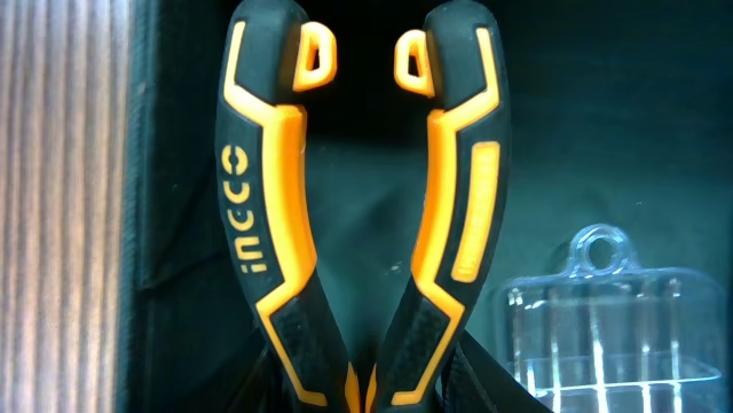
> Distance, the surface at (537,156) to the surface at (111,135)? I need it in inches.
6.3 inches
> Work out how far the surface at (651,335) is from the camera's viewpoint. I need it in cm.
13.9 centimeters
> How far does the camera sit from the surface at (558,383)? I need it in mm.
140 millimeters
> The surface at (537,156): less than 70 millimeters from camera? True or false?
false
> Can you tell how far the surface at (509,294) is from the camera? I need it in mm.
139 millimeters
